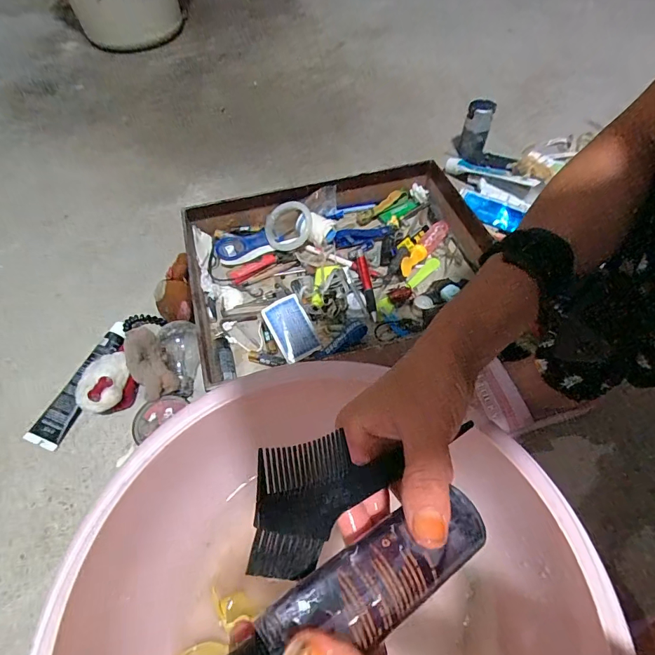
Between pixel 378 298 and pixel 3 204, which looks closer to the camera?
pixel 378 298

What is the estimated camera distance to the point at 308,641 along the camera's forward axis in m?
0.136

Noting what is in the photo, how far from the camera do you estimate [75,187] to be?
74.2 cm

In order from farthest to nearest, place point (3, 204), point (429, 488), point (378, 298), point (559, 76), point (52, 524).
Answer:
point (559, 76) → point (3, 204) → point (378, 298) → point (52, 524) → point (429, 488)

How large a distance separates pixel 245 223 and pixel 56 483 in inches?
17.47

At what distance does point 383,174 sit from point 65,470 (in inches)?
24.10

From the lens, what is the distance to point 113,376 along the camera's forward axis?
465mm

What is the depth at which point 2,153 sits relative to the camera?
2.614ft

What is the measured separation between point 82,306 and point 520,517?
2.021 feet

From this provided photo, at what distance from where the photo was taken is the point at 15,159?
0.798 metres

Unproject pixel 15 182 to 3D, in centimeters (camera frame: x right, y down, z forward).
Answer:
(-61.3, -28.4, 78.2)

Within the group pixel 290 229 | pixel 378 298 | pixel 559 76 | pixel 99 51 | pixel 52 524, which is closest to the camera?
pixel 52 524

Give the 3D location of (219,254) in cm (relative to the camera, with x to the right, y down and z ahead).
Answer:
(-17.5, -11.7, 64.4)

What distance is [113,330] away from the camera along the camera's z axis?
533 millimetres

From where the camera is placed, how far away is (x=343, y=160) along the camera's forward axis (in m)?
0.796

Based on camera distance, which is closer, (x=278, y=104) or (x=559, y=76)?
(x=278, y=104)

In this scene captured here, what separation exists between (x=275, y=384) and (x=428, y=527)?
198 millimetres

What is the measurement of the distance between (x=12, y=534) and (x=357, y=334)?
43.8 centimetres

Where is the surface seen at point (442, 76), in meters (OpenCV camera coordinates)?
(0.321, -0.697, 1.108)

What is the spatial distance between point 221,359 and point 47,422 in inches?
8.63

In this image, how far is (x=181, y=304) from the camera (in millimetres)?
523

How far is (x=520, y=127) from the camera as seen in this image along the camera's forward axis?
85.9 cm

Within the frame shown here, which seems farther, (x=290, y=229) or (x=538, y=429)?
(x=290, y=229)
